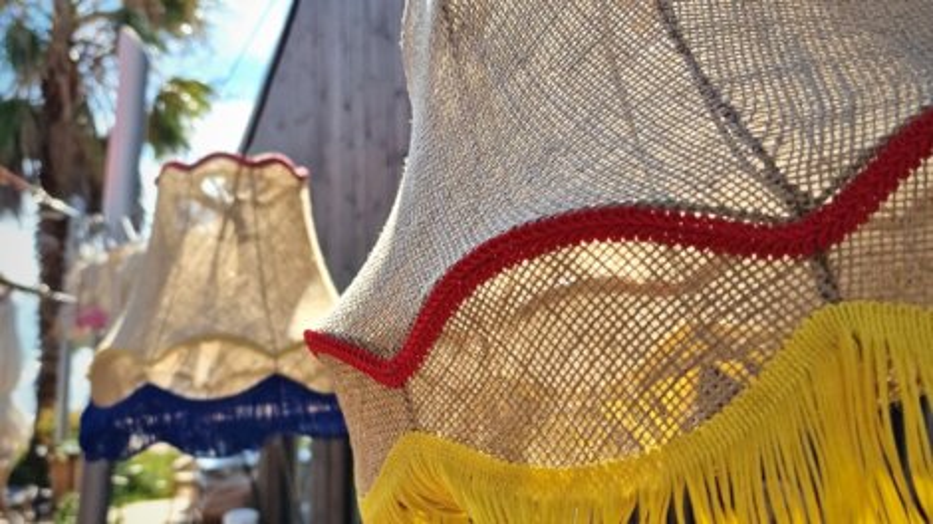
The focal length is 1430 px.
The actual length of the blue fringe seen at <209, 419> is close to 0.33 m.
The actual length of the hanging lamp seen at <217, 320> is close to 0.39 m.
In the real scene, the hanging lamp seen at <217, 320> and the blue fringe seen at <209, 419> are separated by 0.13 m, point to point.
